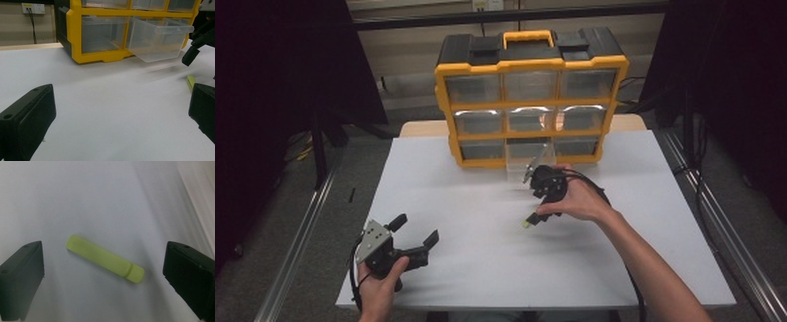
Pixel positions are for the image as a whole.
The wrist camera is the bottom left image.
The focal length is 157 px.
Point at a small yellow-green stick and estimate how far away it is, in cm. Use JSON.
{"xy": [105, 259], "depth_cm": 12.8}
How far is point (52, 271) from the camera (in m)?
0.142
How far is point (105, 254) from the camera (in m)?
0.129
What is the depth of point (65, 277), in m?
0.140
